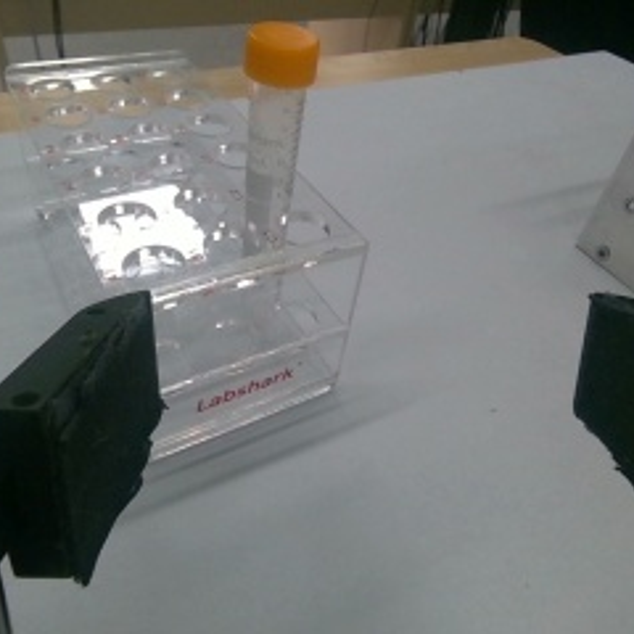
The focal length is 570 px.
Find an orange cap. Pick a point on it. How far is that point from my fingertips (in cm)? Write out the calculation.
Where the fingertips would meet: at (361, 349), depth ≈ 11.2 cm
Orange cap: at (283, 46), depth ≈ 15.3 cm
Ahead = object depth − fingertip depth = 15.3 − 11.2 = 4.1 cm
Right of the fingertips ≈ -1.7 cm
Down from the fingertips ≈ -7.9 cm
Straight-line distance = √(ahead² + right² + down²) = √(4.1² + (-1.7)² + (-7.9)²) = 9.1 cm
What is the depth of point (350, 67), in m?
0.515
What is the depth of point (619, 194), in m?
0.284
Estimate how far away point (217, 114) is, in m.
0.229
